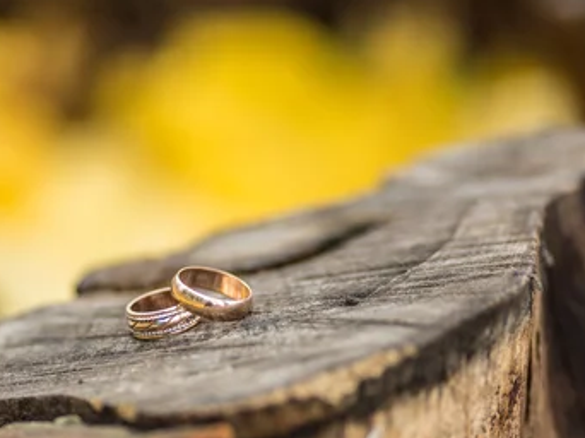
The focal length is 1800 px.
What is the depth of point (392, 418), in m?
0.407
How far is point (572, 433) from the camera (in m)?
0.501
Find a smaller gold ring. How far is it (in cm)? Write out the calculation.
Location: (212, 293)
Edge pixels: (173, 281), (252, 303)
Size in pixels = √((252 - 173)² + (303 - 281)²) = 82 px
Physical size ≈ 2.1 cm
Depth = focal length · physical size / size in pixels = 1800 · 2.1 / 82 = 46.1 cm
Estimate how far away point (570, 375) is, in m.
0.503
